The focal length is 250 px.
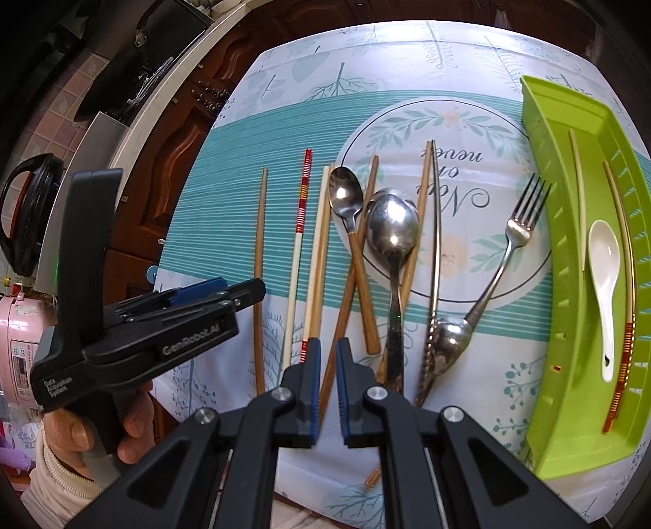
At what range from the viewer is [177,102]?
355mm

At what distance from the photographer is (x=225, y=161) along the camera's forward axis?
277 mm

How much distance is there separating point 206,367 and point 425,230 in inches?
9.49

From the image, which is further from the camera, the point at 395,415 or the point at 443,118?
the point at 443,118

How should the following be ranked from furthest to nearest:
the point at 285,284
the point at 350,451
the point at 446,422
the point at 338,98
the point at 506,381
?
the point at 338,98
the point at 285,284
the point at 350,451
the point at 506,381
the point at 446,422

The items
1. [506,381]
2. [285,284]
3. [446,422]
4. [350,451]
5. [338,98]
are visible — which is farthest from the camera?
[338,98]

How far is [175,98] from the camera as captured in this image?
0.345 m

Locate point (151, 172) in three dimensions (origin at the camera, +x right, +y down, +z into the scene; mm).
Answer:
(-343, -211, 364)

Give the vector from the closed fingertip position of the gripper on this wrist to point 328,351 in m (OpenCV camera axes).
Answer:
(0.000, 0.017, 0.051)

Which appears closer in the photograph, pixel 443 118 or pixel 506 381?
pixel 506 381

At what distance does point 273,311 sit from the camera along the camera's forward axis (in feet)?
0.673

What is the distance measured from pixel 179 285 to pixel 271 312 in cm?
14.9

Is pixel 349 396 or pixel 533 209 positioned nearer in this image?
pixel 349 396

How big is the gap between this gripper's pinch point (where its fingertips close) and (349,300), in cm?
5.6

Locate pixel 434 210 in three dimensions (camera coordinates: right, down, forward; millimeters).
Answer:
(80, -52, 167)

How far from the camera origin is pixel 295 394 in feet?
0.260

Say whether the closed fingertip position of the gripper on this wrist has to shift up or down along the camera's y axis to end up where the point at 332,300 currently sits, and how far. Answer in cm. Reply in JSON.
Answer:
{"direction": "up", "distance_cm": 2.2}

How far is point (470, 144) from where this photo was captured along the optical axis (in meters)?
0.162

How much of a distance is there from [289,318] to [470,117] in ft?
0.803

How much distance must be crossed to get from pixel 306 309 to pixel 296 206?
0.304ft

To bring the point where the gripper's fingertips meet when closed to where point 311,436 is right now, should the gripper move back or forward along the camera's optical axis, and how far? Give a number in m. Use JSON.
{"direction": "back", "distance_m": 0.063}

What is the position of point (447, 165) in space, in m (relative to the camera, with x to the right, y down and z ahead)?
(0.098, -0.093, 0.168)

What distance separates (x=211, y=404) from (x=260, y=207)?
20.9 cm

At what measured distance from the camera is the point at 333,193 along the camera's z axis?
194mm

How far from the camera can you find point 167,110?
34.1 centimetres

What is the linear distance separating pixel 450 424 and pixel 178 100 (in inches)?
24.74

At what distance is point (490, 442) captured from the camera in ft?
0.163
